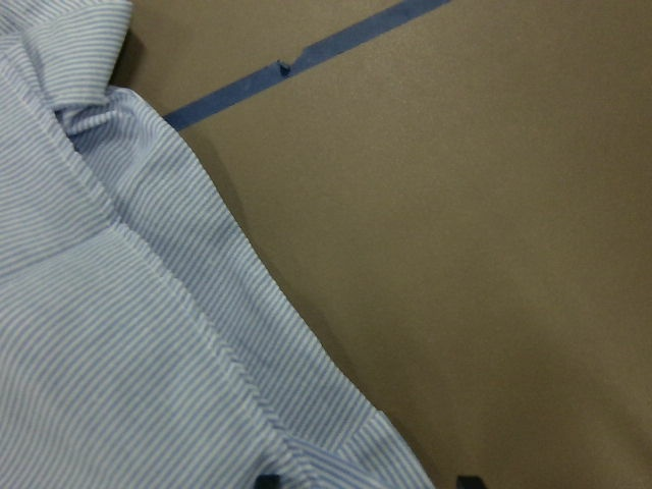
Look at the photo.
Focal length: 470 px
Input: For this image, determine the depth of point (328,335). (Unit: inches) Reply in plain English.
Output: Measured from the camera, point (328,335) is 6.9 inches away.
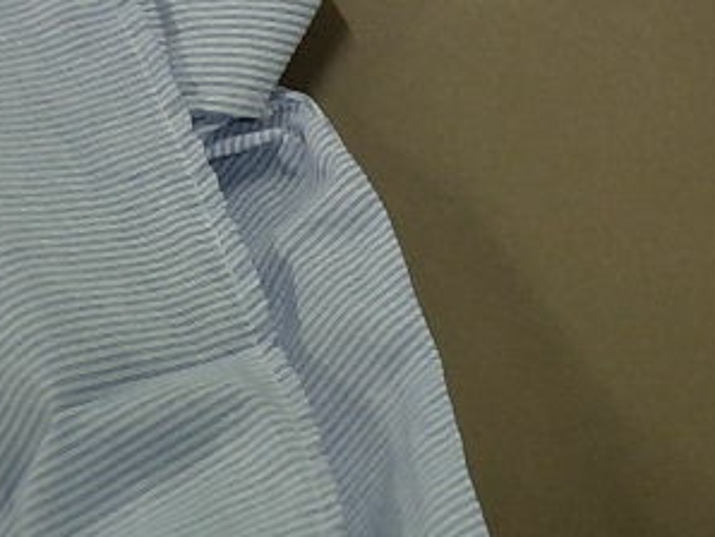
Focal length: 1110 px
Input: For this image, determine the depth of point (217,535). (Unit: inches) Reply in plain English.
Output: Measured from the camera, point (217,535) is 8.7 inches away.
